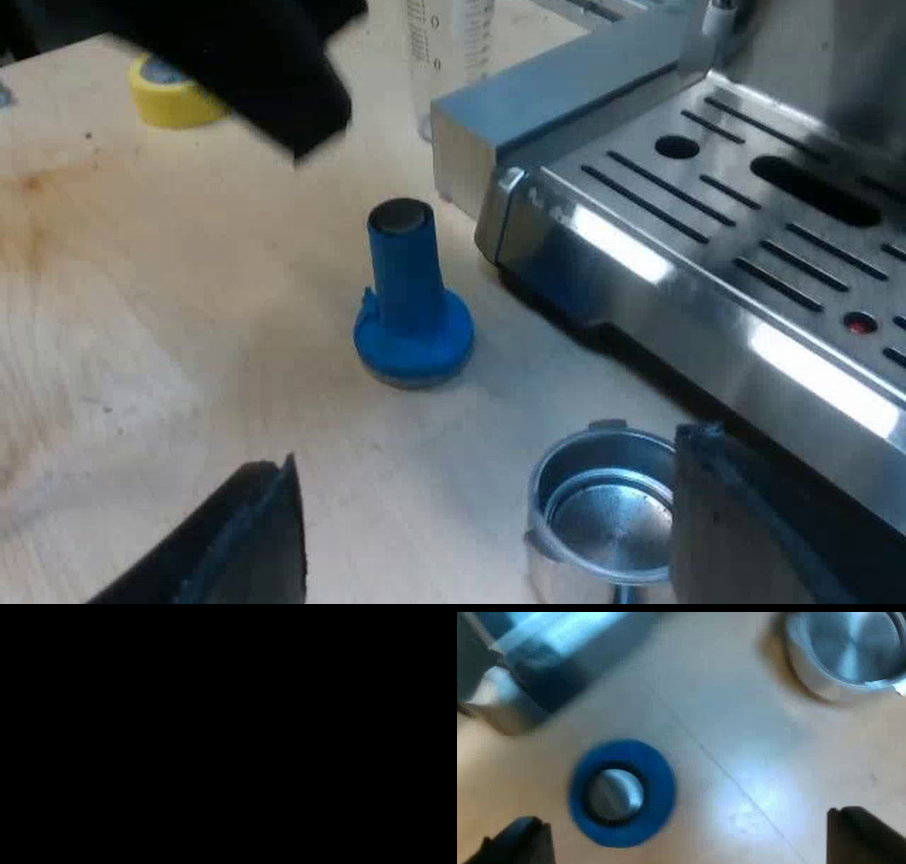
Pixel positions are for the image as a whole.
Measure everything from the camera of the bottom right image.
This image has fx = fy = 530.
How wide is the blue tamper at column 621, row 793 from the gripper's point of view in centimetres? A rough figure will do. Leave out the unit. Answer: 5
